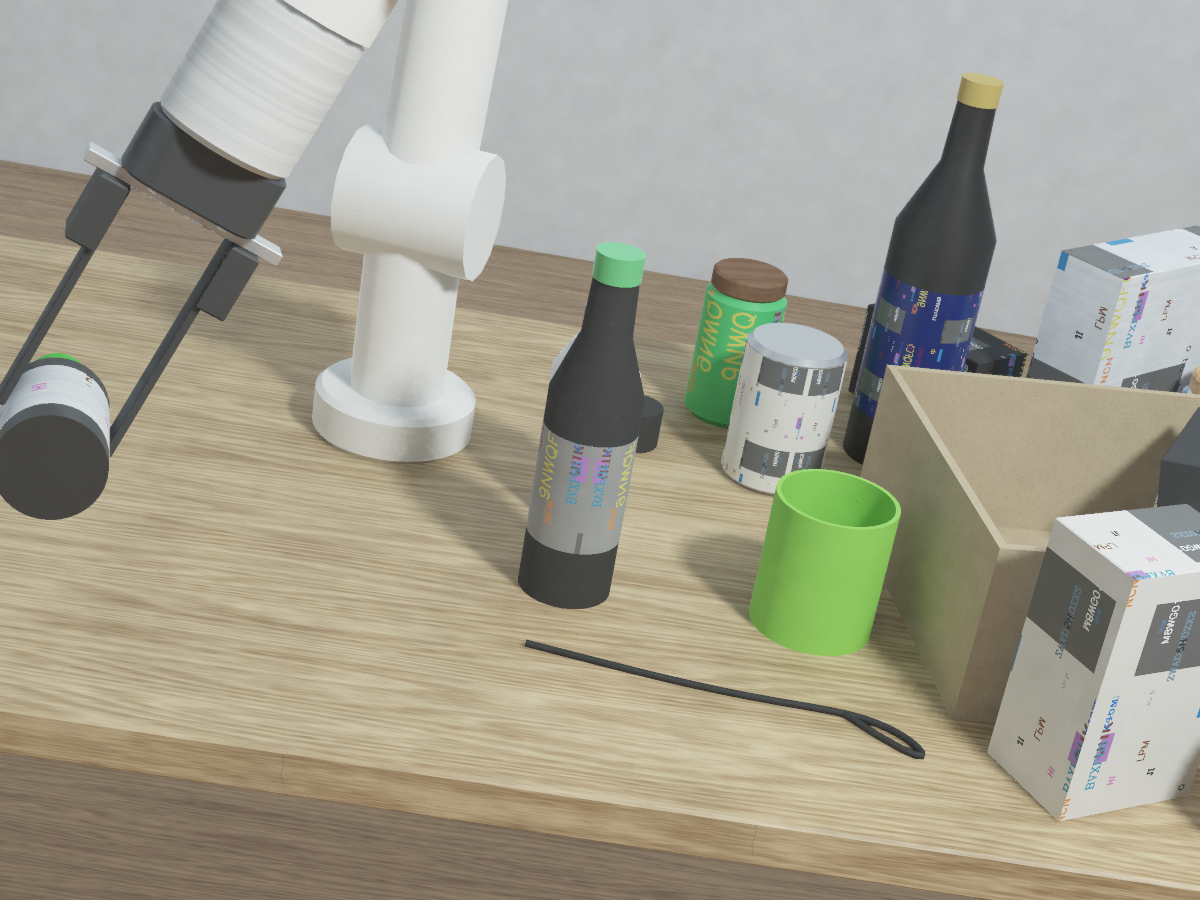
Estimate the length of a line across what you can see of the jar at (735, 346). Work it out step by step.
Physical size ~ 13.0 cm
Edges: (718, 426), (754, 260)
Size in pixels = sqrt((754 - 718)**2 + (426 - 260)**2) = 170 px
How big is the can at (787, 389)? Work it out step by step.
Physical size ~ 12.7 cm
Edges: (763, 494), (802, 325)
Size in pixels = sqrt((802 - 763)**2 + (494 - 325)**2) = 173 px
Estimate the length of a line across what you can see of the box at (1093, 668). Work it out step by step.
Physical size ~ 17.4 cm
Edges: (1093, 514), (1093, 814)
Size in pixels = 814 - 514 = 300 px
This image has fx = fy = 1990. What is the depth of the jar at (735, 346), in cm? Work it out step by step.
Depth = focal length * physical size / size in pixels = 1990 * 13.0 / 170 = 152.2 cm
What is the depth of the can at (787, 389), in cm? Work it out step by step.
Depth = focal length * physical size / size in pixels = 1990 * 12.7 / 173 = 146.1 cm
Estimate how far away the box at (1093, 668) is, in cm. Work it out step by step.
Depth = focal length * physical size / size in pixels = 1990 * 17.4 / 300 = 115.4 cm
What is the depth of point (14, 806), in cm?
194.4
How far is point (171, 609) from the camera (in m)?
1.183
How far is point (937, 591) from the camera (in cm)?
125.4
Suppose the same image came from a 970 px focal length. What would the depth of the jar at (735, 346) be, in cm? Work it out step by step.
Depth = focal length * physical size / size in pixels = 970 * 13.0 / 170 = 74.2 cm
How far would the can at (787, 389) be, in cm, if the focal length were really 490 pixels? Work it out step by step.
Depth = focal length * physical size / size in pixels = 490 * 12.7 / 173 = 36.0 cm
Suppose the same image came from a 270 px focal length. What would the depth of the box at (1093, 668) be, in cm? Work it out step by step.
Depth = focal length * physical size / size in pixels = 270 * 17.4 / 300 = 15.7 cm
